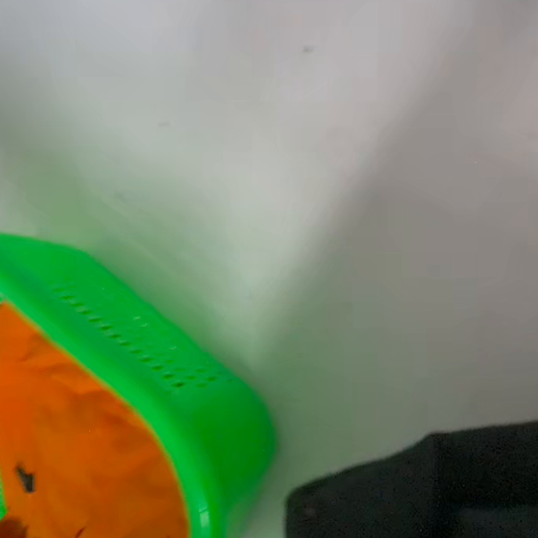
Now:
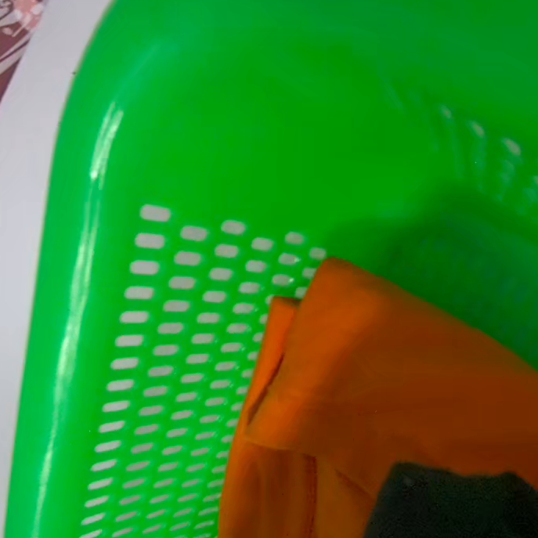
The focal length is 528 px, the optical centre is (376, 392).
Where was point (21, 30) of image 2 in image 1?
out of view
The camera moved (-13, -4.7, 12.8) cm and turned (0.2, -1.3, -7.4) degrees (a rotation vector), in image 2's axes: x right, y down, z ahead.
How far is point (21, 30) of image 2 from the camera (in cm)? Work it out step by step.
Same point in image 1: out of view, so can't triangulate
Depth ≈ 27.7 cm
